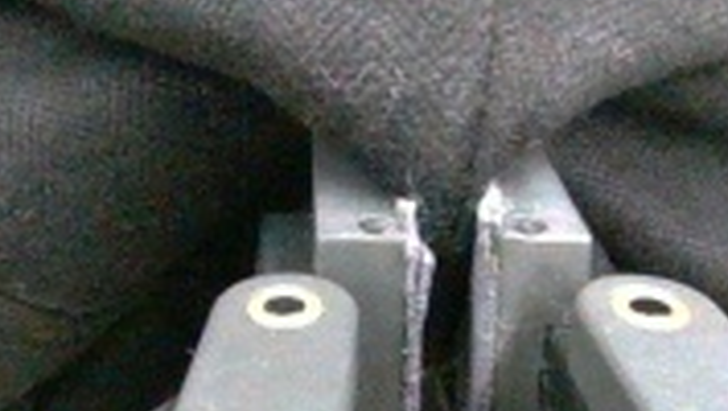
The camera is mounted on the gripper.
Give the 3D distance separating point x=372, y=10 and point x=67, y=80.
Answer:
3.2 centimetres.
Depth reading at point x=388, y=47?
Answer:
8.3 centimetres.
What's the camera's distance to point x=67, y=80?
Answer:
8.9 centimetres.
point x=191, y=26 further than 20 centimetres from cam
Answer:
No.
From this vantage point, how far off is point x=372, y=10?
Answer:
8.4 centimetres.
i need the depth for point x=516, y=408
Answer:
8.8 centimetres.
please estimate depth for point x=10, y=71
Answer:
8.8 centimetres.
